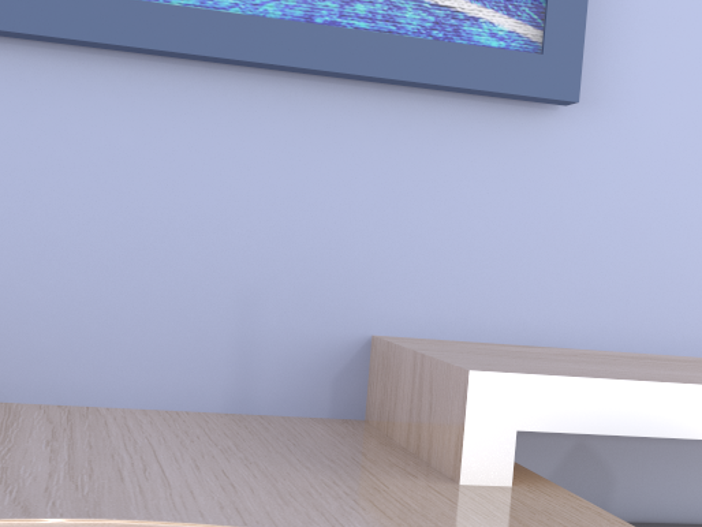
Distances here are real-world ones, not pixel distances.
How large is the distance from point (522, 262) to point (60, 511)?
922 millimetres

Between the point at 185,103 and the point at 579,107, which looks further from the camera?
the point at 579,107

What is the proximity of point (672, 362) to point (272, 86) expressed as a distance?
0.67 meters

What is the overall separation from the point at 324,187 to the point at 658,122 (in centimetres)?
52

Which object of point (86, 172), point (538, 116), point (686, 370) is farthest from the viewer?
point (538, 116)

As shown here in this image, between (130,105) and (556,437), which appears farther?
(556,437)

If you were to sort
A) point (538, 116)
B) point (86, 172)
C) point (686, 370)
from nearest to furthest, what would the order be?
point (686, 370), point (86, 172), point (538, 116)

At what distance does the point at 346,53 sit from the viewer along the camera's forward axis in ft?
5.36

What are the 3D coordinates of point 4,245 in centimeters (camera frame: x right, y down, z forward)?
(-45, -2, 162)

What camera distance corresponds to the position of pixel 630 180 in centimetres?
180

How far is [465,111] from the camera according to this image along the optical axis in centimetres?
174

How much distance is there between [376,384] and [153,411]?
12.0 inches

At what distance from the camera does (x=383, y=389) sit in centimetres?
163

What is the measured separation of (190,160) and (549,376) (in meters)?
0.63

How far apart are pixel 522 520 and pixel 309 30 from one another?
778 millimetres

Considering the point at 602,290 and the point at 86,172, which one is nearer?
the point at 86,172

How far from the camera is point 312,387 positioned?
5.60 ft

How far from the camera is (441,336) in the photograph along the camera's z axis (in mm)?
1745

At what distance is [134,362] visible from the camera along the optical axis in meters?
1.66

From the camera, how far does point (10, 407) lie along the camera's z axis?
5.19ft

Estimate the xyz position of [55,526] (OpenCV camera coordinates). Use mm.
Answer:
(-152, 135, 628)

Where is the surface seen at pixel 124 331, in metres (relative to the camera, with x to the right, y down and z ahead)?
(-0.30, 0.09, 1.65)

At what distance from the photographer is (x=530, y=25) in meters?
1.69
